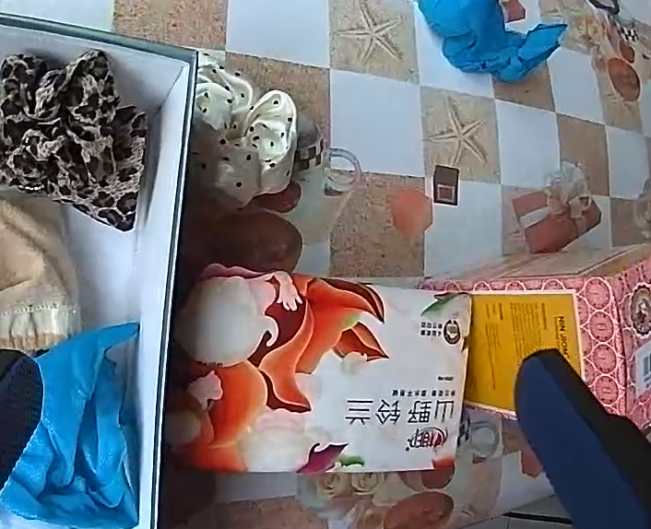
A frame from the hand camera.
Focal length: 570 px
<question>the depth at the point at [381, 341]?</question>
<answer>~10.3 inches.</answer>
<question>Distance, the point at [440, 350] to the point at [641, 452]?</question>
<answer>~7.8 inches.</answer>
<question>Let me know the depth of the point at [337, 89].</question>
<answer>~13.0 inches.</answer>
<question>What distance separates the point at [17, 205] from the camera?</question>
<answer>~8.8 inches.</answer>
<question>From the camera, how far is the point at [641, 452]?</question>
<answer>~3.1 inches.</answer>
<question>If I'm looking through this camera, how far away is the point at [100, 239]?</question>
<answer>~10.5 inches.</answer>
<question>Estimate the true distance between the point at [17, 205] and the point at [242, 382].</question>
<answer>~5.0 inches.</answer>
